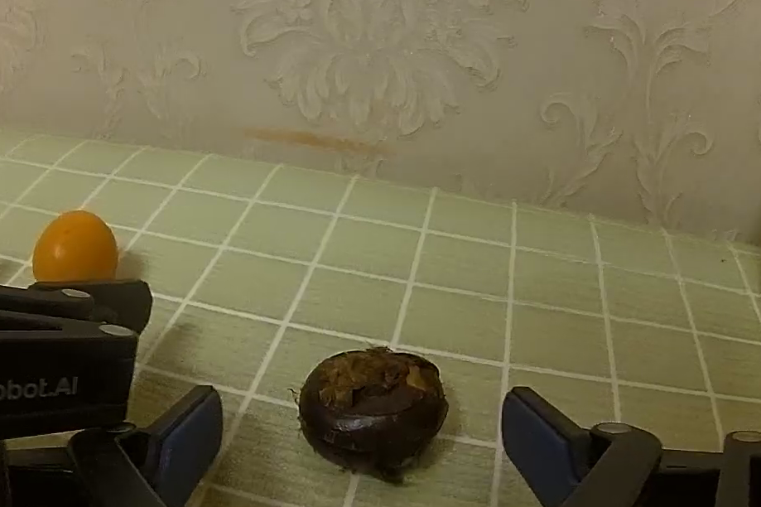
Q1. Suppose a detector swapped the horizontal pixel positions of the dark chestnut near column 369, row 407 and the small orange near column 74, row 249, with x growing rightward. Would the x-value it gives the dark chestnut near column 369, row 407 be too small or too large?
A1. Too small

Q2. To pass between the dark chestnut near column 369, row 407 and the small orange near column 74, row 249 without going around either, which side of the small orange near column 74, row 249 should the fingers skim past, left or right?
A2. Right

